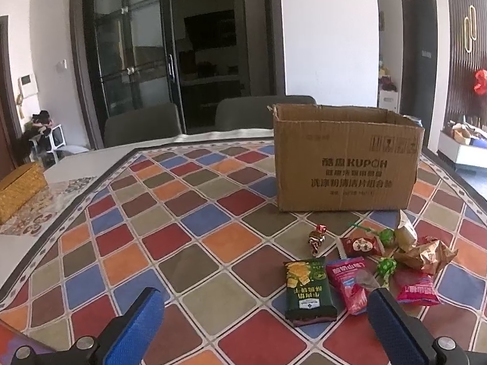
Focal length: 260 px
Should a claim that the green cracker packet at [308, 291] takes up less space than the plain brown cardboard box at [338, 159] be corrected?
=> No.
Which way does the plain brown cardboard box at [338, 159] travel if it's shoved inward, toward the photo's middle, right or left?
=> Left.
